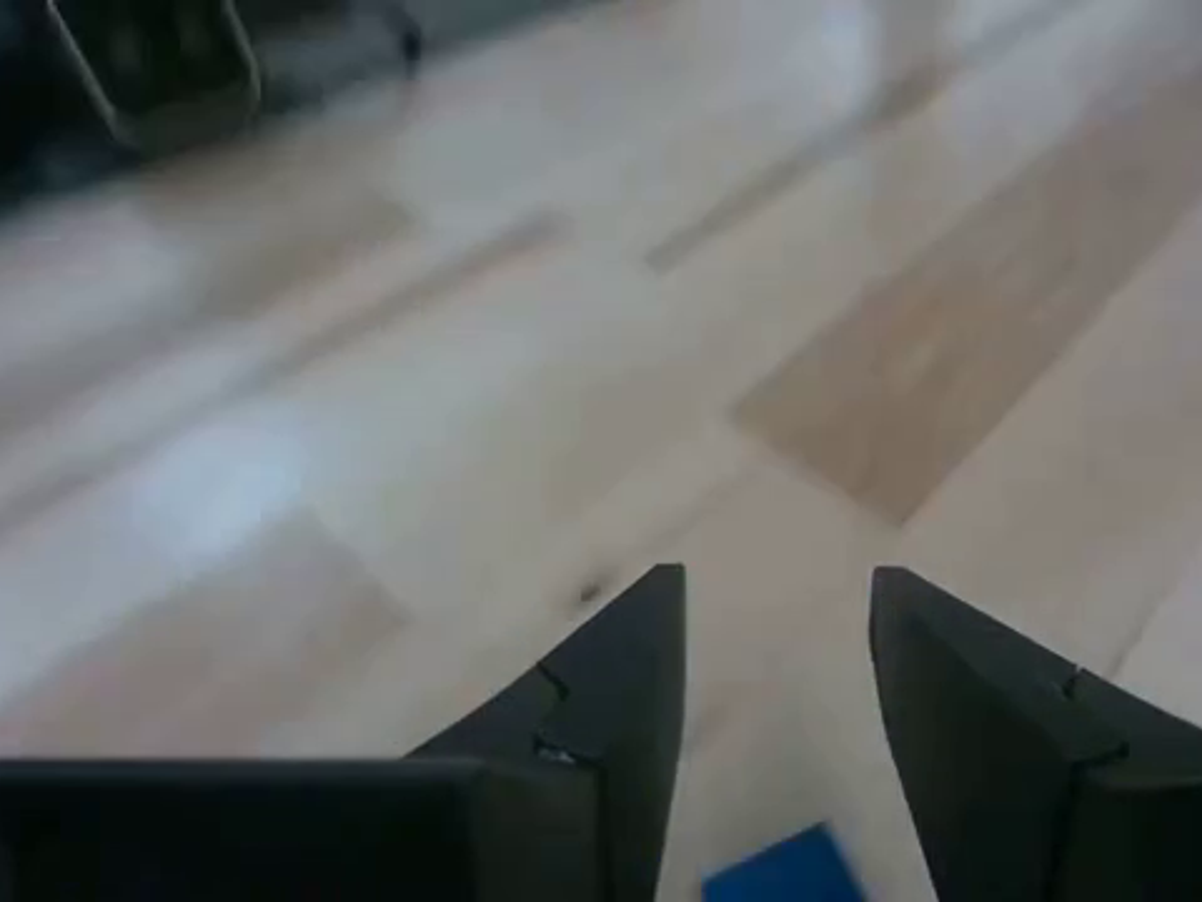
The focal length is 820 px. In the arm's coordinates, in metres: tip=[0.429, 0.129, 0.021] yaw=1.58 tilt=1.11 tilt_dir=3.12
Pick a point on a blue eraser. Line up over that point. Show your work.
Blue eraser: at (792, 863)
Going straight down, the gripper lands at: (757, 716)
Gap right in the picture ~ 0.004 m
Gap up in the picture ~ -0.024 m
Picture right, in the arm's axes = (cos(yaw), sin(yaw)) = (cos(1.58), sin(1.58)) = (-0.009, 1.000)
Picture up, in the arm's axes = (-sin(yaw), cos(yaw)) = (-1.000, -0.009)
Move = gap right * picture right + gap up * picture up = 0.004 * (-0.009, 1.000) + (-0.024) * (-1.000, -0.009) = (0.024, 0.004) m
New position = tip + move = (0.429, 0.129) + (0.024, 0.004) = (0.453, 0.133) m
Length of the move = sqrt(0.024**2 + 0.004**2) = 0.024 m
Already lined up (within 0.02 m)? 0.024 >= 0.02, so no
